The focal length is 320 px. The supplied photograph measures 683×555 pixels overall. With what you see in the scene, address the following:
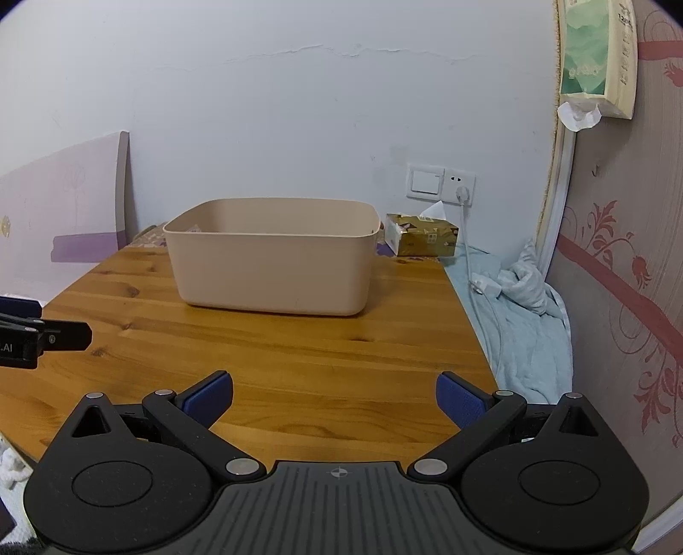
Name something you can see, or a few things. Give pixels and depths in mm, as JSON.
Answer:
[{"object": "pale blue cloth", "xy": [525, 307], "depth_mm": 591}, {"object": "gold tissue box", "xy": [422, 235], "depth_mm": 606}, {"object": "wall socket", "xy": [455, 187], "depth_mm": 718}]

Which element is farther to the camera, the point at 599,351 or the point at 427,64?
the point at 427,64

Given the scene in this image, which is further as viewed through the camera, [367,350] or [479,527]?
[367,350]

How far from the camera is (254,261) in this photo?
0.369m

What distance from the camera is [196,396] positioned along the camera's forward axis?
9.7 cm

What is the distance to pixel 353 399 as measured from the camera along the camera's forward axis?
0.301 metres

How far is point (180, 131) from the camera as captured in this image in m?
0.682

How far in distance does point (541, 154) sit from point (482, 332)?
53.6cm

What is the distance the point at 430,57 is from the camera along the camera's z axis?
564 millimetres

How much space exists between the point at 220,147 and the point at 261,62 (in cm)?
24.2

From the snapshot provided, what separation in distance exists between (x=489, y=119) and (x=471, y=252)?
1.142 ft

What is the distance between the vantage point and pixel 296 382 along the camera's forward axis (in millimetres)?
317

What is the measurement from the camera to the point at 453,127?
2.130 feet

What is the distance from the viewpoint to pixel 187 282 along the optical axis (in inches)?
15.61

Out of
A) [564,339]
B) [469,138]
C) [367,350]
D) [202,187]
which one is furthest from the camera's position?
[202,187]

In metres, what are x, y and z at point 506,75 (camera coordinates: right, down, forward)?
(0.409, -0.553, 0.558)

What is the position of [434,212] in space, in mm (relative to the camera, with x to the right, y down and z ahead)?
(206, -191, 657)

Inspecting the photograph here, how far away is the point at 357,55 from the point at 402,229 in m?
0.438
